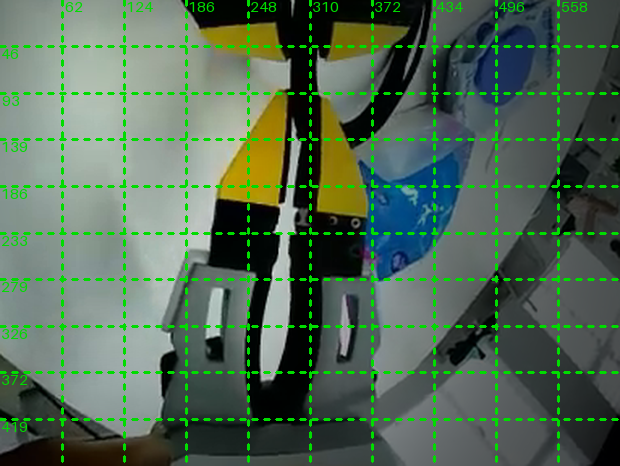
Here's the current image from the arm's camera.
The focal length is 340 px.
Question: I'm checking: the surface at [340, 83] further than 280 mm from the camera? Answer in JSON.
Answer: {"value": false}

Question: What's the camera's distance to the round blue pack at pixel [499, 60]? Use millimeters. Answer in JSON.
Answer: {"value_mm": 257}

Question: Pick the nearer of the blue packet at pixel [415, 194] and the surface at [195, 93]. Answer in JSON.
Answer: {"value": "surface at [195, 93]"}

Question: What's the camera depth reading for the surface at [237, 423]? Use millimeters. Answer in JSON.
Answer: {"value_mm": 112}

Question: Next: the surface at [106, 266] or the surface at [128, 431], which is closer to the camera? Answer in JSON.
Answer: {"value": "surface at [106, 266]"}

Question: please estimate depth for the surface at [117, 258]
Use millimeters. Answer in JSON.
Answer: {"value_mm": 191}

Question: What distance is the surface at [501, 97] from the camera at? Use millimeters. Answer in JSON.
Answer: {"value_mm": 293}

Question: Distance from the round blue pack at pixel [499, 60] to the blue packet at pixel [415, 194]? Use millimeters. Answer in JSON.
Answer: {"value_mm": 175}

